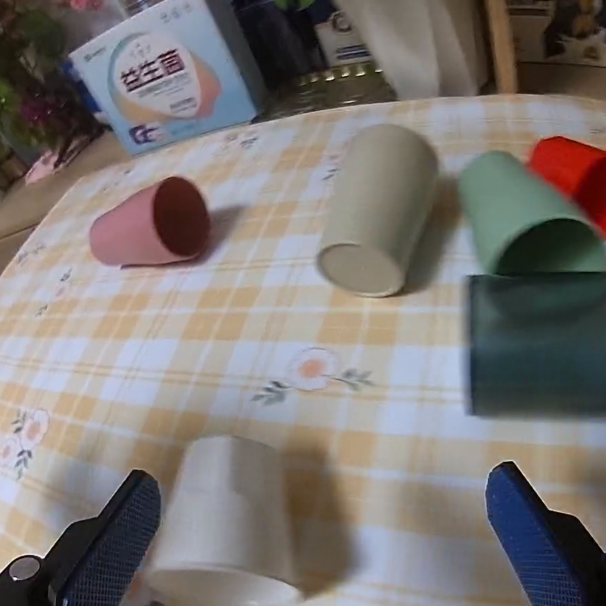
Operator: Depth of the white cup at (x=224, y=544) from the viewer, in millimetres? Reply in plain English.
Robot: Its depth is about 156 mm.
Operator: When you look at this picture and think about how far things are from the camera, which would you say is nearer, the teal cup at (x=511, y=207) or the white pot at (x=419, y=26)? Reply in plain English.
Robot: The teal cup, it seems.
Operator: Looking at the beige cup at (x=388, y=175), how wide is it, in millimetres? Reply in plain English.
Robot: Somewhere near 59 mm.
